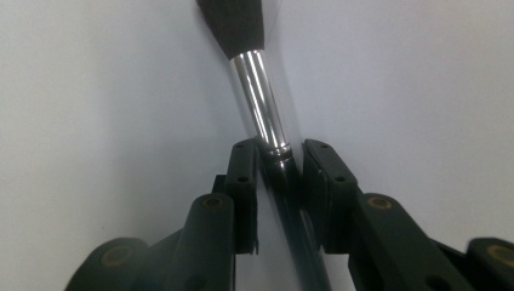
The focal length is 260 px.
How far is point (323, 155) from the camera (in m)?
0.082
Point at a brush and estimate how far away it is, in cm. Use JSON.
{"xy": [233, 16], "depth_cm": 8.5}
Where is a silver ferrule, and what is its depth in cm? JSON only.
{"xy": [246, 63], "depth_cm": 8.6}
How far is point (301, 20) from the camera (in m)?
0.104
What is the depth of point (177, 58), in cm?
10.8
